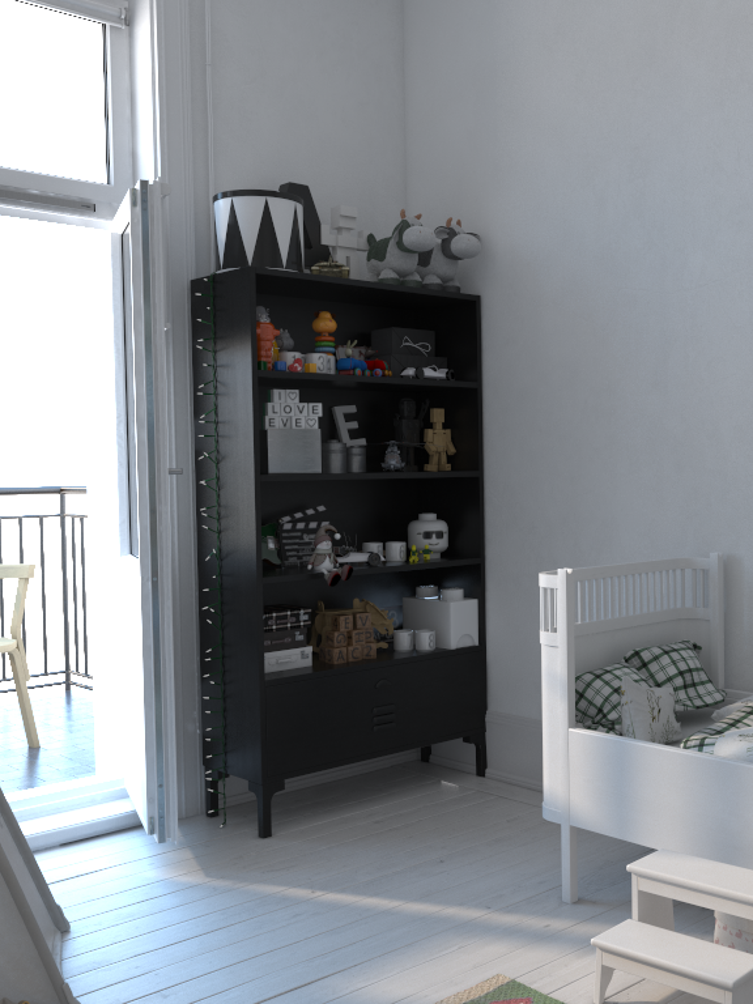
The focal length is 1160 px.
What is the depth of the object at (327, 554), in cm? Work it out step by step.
Endpoints: (319, 526), (341, 581)
Physical size ~ 18.1 cm
Size in pixels = sqrt((341 - 319)**2 + (581 - 526)**2) = 59 px
Depth = focal length * physical size / size in pixels = 1160 * 18.1 / 59 = 355.9 cm
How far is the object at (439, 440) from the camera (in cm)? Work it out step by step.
Endpoints: (438, 407), (440, 471)
Physical size ~ 22.3 cm
Size in pixels = sqrt((440 - 438)**2 + (471 - 407)**2) = 64 px
Depth = focal length * physical size / size in pixels = 1160 * 22.3 / 64 = 404.2 cm
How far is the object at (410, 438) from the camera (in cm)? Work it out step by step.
Endpoints: (412, 399), (404, 469)
Physical size ~ 24.8 cm
Size in pixels = sqrt((412 - 404)**2 + (469 - 399)**2) = 70 px
Depth = focal length * physical size / size in pixels = 1160 * 24.8 / 70 = 411.0 cm
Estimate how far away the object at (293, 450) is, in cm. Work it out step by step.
Endpoints: (266, 450), (321, 450)
Physical size ~ 17.0 cm
Size in pixels = 321 - 266 = 55 px
Depth = focal length * physical size / size in pixels = 1160 * 17.0 / 55 = 358.5 cm
